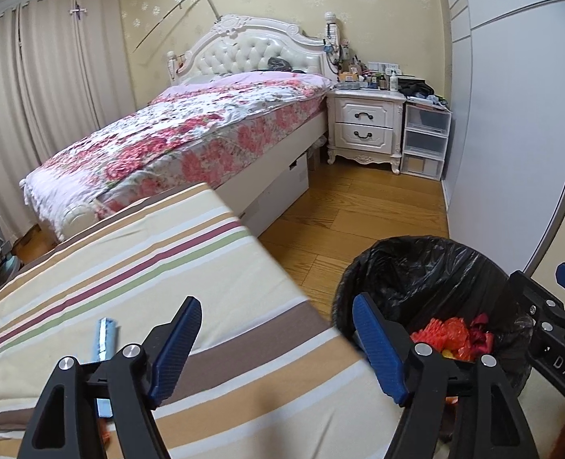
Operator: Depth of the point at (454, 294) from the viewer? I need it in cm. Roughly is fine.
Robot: 29
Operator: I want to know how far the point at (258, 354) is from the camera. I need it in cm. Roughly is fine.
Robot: 15
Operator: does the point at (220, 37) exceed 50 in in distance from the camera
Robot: yes
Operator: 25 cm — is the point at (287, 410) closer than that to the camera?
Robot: yes
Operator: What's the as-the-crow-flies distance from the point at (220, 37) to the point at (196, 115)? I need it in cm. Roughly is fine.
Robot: 172
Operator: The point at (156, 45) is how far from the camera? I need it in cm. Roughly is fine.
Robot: 213
